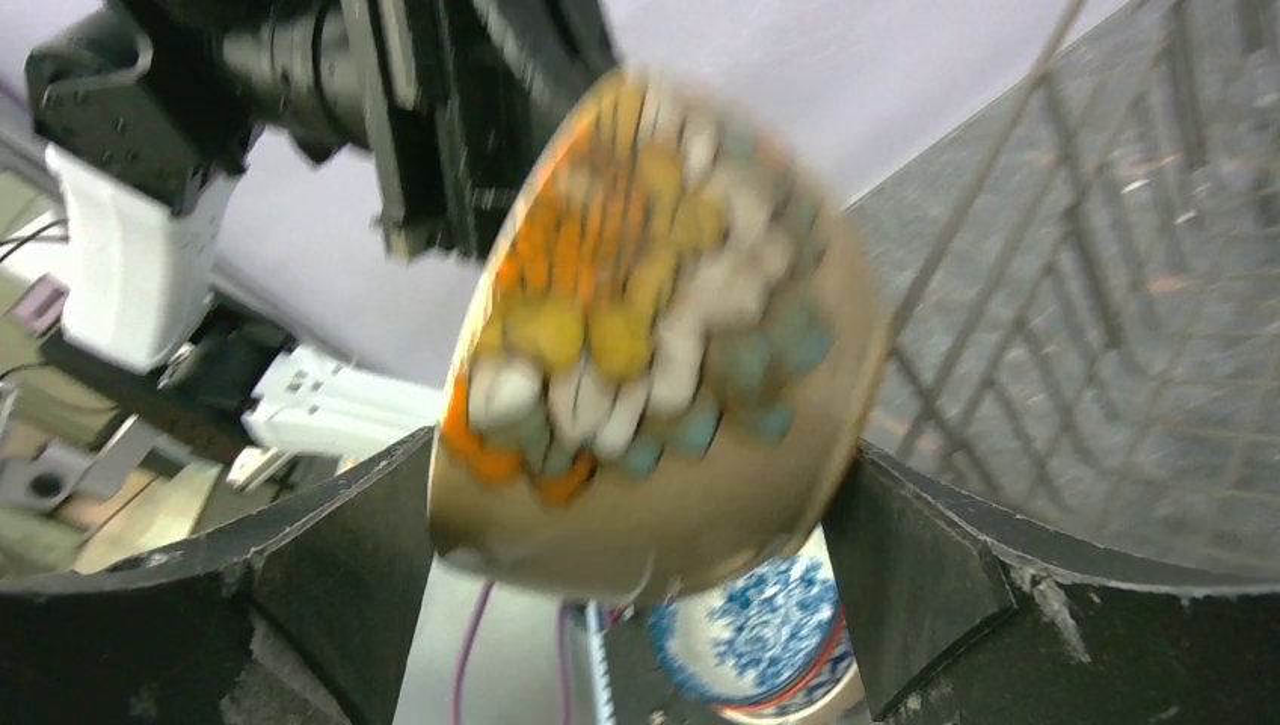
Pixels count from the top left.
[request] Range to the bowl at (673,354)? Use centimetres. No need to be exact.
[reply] about 10 cm
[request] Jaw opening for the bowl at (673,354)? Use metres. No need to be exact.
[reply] about 0.07 m
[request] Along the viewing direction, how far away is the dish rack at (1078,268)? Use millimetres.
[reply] about 444 mm
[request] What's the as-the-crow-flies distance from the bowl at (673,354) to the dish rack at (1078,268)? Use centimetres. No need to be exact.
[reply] about 46 cm
